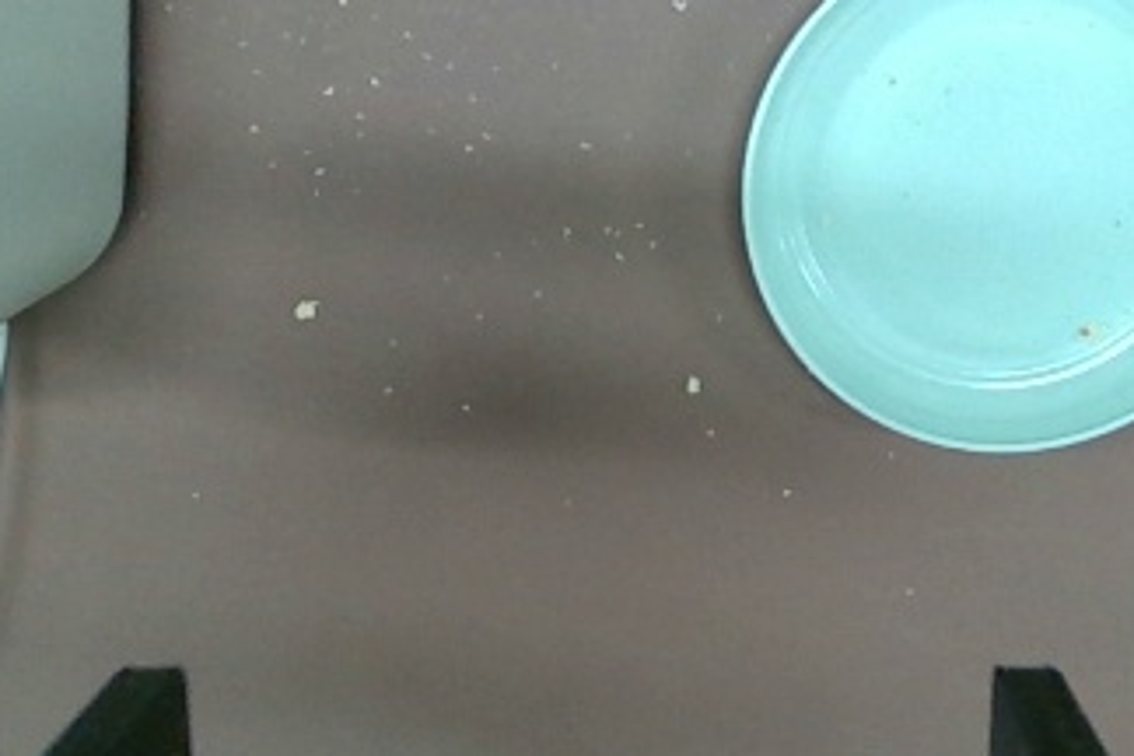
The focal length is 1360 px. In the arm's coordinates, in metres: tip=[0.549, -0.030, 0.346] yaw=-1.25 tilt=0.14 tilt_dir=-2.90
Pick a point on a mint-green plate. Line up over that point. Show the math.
Mint-green plate: at (1023, 141)
Going straight down, the gripper lands at: (662, 138)
Gap right in the image ≈ 0.135 m
Gap up in the image ≈ -0.002 m
Image right, in the arm's axes = (cos(yaw), sin(yaw)) = (cos(-1.25), sin(-1.25)) = (0.315, -0.949)
Image up, in the arm's axes = (-sin(yaw), cos(yaw)) = (0.949, 0.315)
Move = gap right × image right + gap up × image up = 0.135 × (0.315, -0.949) + (-0.002) × (0.949, 0.315) = (0.041, -0.129) m
New position = tip + move = (0.549, -0.030) + (0.041, -0.129) = (0.590, -0.159) m
Distance to move = √(0.041² + (-0.129)²) = 0.135 m
Lined up before moving (within 0.02 m)? 0.135 ≥ 0.02, so no
